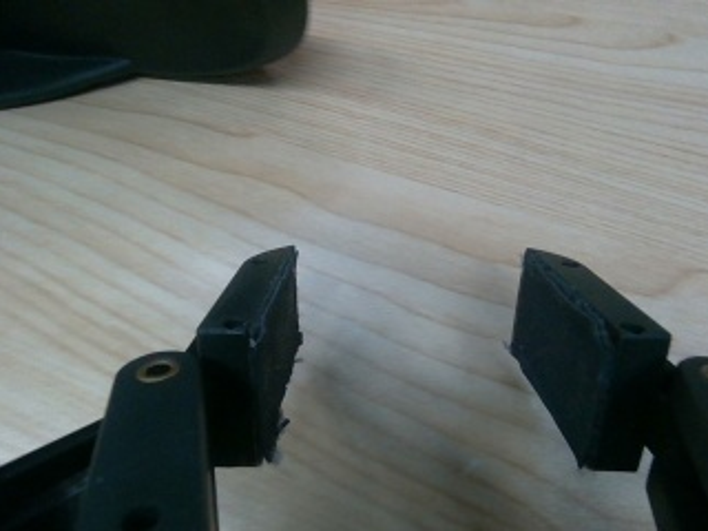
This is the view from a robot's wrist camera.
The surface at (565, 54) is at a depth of 17.5 cm.
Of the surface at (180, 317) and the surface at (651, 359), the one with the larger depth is the surface at (180, 317).
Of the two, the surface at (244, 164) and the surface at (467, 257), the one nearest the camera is the surface at (467, 257).
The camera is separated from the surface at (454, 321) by 12.5 cm.
